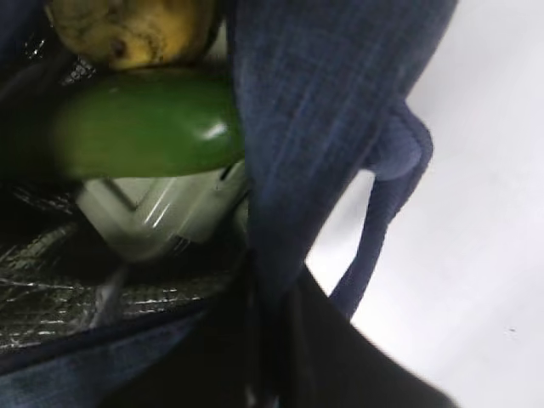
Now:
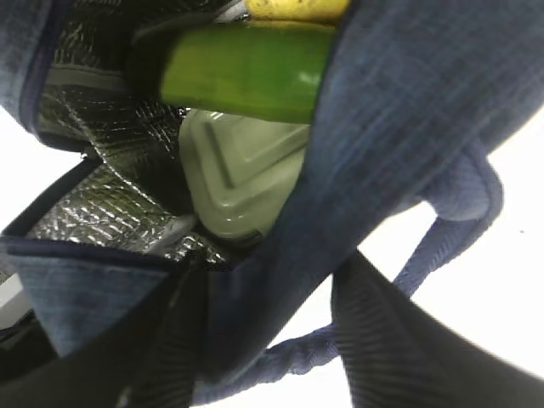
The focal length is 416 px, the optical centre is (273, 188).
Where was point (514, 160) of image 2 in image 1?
[494, 261]
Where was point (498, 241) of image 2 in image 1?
[482, 338]
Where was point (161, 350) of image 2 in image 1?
on the gripper
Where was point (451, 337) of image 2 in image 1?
on the gripper
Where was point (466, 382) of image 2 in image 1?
on the gripper
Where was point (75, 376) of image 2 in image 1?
on the gripper
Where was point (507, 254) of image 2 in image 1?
[490, 349]
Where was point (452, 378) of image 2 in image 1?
on the gripper
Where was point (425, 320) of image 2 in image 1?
on the gripper
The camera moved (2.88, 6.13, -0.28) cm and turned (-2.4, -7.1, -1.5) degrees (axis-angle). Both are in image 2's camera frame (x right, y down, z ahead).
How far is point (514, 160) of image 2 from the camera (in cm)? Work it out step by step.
In image 1: (494, 261)
Lens distortion: small
Corrected for the turn = (494, 261) rotated by (2.4, 7.1, 1.5) degrees = (561, 255)
Disparity in y = 255 - 160 = 95 px
Pixels from centre = 255 - 188 = 67 px
Depth = (focal length × move down - pixels from centre × move ahead) / disparity = (416 × 6.13 - 67 × (-0.28)) / 95 = (2550.08 - (-18.76)) / 95 = 2568.84 / 95 = 27.0 cm
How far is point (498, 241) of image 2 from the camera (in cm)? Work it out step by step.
In image 1: (482, 338)
Lens distortion: small
Corrected for the turn = (482, 338) rotated by (2.4, 7.1, 1.5) degrees = (543, 335)
Disparity in y = 335 - 241 = 94 px
Pixels from centre = 335 - 188 = 147 px
Depth = (focal length × move down - pixels from centre × move ahead) / disparity = (416 × 6.13 - 147 × (-0.28)) / 94 = (2550.08 - (-41.16)) / 94 = 2591.24 / 94 = 27.6 cm
